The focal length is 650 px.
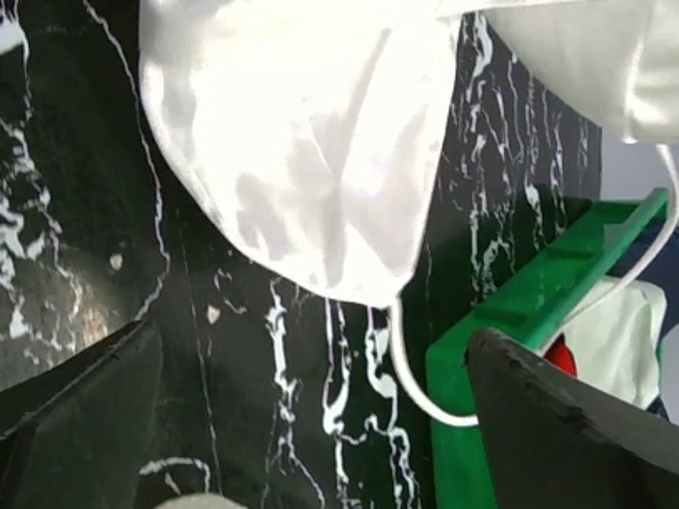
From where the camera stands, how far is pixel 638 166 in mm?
683

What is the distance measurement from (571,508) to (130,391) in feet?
0.284

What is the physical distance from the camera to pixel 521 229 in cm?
48.7

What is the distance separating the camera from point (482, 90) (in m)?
0.412

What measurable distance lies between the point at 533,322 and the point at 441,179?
0.319 feet

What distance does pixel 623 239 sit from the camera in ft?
1.587

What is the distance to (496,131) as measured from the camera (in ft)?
1.425

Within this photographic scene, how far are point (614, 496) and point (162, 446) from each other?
186 mm

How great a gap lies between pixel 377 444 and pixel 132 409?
0.241 metres

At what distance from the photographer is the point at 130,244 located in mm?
215

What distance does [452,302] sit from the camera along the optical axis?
1.345ft

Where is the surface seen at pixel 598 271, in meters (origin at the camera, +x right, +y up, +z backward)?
(0.173, -0.011, -0.439)

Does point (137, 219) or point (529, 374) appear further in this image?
point (137, 219)

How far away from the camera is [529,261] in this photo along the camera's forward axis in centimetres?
49.3

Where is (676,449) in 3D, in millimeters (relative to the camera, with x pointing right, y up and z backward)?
(41, -24, -79)

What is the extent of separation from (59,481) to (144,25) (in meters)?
0.123

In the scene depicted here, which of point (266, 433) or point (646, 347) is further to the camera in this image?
point (646, 347)

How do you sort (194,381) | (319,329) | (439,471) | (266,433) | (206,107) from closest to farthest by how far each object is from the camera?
1. (206,107)
2. (194,381)
3. (266,433)
4. (319,329)
5. (439,471)

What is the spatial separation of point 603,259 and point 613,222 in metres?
0.099

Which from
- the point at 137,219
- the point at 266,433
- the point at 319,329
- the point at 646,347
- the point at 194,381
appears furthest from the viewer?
the point at 646,347

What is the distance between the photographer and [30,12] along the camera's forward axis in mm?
180

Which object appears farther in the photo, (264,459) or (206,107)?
(264,459)

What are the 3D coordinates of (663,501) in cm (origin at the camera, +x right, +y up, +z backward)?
(3.6, -2.7, -7.2)
